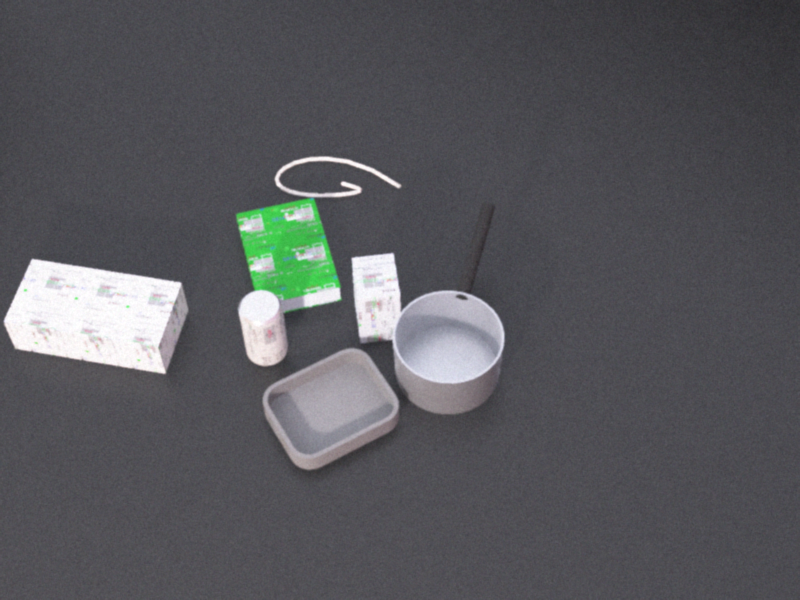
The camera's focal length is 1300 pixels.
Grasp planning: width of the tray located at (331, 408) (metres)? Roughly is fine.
0.2m wide.
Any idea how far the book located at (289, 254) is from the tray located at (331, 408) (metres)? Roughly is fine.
0.3m
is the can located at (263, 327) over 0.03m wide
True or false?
true
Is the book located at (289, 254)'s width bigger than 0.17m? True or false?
false
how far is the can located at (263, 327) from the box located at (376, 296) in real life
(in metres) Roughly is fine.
Best guess: 0.2m.
